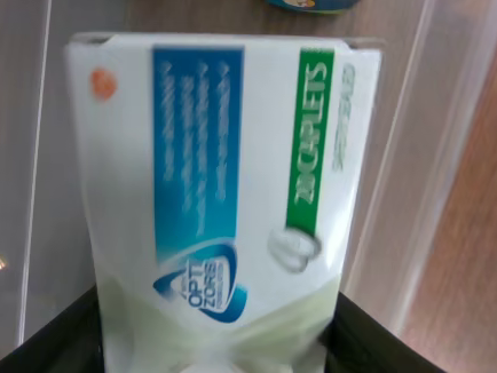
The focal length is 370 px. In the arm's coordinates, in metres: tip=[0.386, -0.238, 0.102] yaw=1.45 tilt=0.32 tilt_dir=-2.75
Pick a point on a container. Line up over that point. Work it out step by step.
Container: pixel (428, 16)
Spot straight below the gripper: (211, 299)
Gap right in the picture ≈ 0.084 m
Gap up in the picture ≈ 0.091 m
Picture right, in the arm's axes = (cos(yaw), sin(yaw)) = (cos(1.45), sin(1.45)) = (0.121, 0.993)
Picture up, in the arm's axes = (-sin(yaw), cos(yaw)) = (-0.993, 0.121)
Move = gap right * picture right + gap up * picture up = 0.084 * (0.121, 0.993) + 0.091 * (-0.993, 0.121) = (-0.080, 0.094) m
Target = tip + move = (0.386, -0.238) + (-0.080, 0.094) = (0.306, -0.144) m
Length of the move = sqrt((-0.080)^2 + 0.094^2) = 0.123 m
Lined up to begin with (within 0.02 m)? 0.123 >= 0.02, so no
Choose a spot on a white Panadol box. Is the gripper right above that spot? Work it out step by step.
White Panadol box: pixel (222, 119)
Spot straight below the gripper: (211, 299)
Gap right in the picture ≈ 0.005 m
Gap up in the picture ≈ 0.047 m
Picture right, in the arm's axes = (cos(yaw), sin(yaw)) = (cos(1.45), sin(1.45)) = (0.121, 0.993)
Picture up, in the arm's axes = (-sin(yaw), cos(yaw)) = (-0.993, 0.121)
Move = gap right * picture right + gap up * picture up = 0.005 * (0.121, 0.993) + 0.047 * (-0.993, 0.121) = (-0.046, 0.011) m
Target = tip + move = (0.386, -0.238) + (-0.046, 0.011) = (0.340, -0.227) m
Length of the move = sqrt((-0.046)^2 + 0.011^2) = 0.047 m
Lined up (within 0.02 m)? 0.047 >= 0.02, so no
